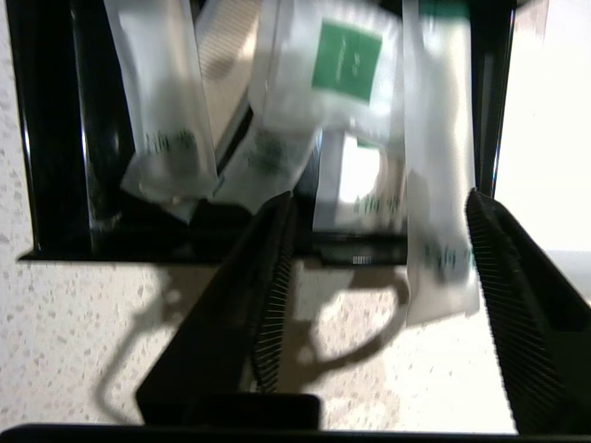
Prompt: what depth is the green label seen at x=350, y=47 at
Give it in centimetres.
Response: 17cm.

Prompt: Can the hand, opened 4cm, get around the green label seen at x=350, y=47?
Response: Yes.

